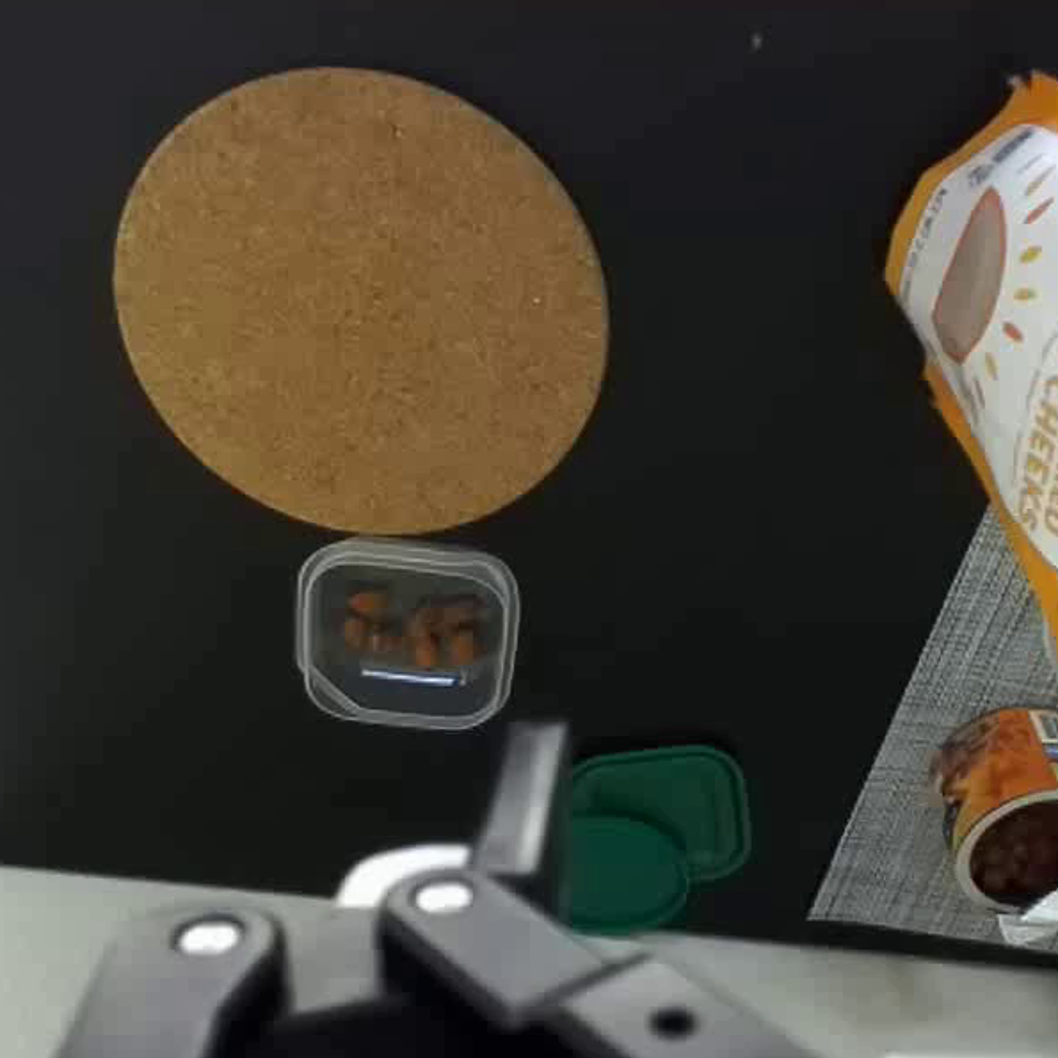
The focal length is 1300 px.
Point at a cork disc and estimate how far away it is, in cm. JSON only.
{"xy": [361, 304], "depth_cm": 49.3}
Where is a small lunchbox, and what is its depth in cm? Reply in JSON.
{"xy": [324, 667], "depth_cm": 59.4}
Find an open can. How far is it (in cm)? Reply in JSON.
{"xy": [1014, 783], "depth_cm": 57.6}
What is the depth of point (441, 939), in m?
0.109
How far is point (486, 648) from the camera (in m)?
0.590
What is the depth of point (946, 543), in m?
0.562
